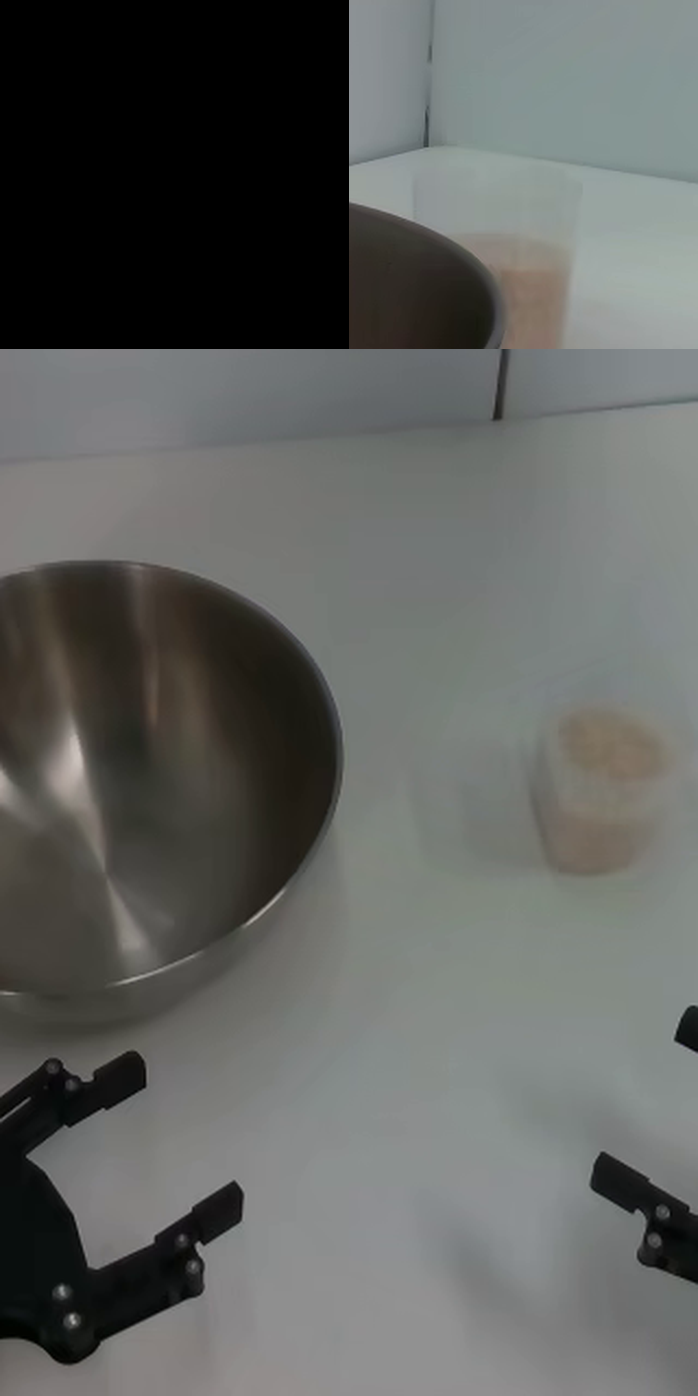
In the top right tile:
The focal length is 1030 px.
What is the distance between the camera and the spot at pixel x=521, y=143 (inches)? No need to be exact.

35 in

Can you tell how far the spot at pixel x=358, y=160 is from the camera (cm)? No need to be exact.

83 cm

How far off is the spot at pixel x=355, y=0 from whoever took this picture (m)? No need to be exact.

0.79 m

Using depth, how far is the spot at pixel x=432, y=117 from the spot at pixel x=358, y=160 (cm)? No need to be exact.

11 cm

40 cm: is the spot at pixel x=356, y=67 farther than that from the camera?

Yes

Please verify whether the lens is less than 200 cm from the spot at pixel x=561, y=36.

Yes

